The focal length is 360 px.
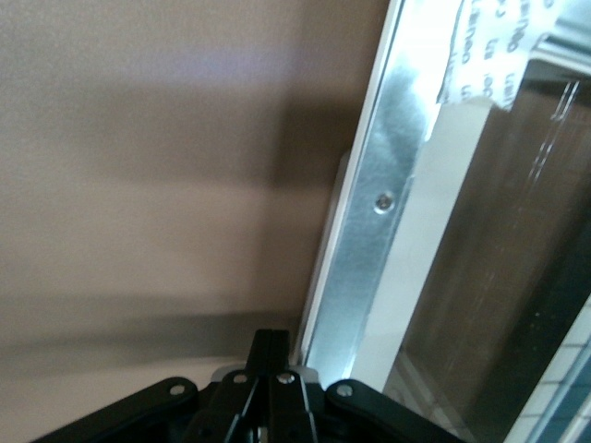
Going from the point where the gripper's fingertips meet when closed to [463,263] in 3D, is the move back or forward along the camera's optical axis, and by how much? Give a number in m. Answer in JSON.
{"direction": "forward", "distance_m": 0.029}

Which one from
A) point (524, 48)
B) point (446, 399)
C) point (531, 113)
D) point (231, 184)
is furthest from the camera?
point (446, 399)

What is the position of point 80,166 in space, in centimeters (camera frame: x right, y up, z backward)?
(-7.3, 1.9, -11.8)

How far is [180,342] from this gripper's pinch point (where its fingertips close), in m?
0.043

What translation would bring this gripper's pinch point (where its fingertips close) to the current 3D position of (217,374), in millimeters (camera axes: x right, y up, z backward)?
(-27, -15, -3)

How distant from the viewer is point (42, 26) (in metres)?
0.102

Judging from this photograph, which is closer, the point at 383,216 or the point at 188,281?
the point at 383,216

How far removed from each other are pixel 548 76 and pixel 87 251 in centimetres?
18.8

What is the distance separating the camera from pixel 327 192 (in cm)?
14.7

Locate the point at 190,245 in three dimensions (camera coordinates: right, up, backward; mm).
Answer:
(-43, -9, -140)

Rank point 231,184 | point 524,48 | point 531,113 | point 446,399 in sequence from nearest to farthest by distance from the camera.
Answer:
point 524,48, point 231,184, point 531,113, point 446,399

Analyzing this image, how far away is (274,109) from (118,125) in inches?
2.08

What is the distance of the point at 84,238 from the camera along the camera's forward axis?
0.419ft

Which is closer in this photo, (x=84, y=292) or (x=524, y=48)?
(x=524, y=48)

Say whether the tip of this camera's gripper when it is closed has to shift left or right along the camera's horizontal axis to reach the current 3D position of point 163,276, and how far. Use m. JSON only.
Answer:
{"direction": "left", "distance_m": 0.045}

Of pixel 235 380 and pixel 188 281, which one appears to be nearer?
pixel 235 380

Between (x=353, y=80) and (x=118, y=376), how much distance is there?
0.157m

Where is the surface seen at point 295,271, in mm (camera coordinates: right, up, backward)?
(-2, -22, -158)

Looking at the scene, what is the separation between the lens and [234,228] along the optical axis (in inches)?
5.60

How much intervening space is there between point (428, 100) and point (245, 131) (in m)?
0.063

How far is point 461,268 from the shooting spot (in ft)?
0.608

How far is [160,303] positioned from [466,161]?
13.0cm

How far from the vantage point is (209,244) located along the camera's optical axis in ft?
0.466

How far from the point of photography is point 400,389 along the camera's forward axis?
210mm

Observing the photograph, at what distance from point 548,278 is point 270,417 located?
0.637 ft

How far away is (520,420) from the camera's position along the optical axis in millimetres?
214

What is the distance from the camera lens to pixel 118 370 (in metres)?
0.153
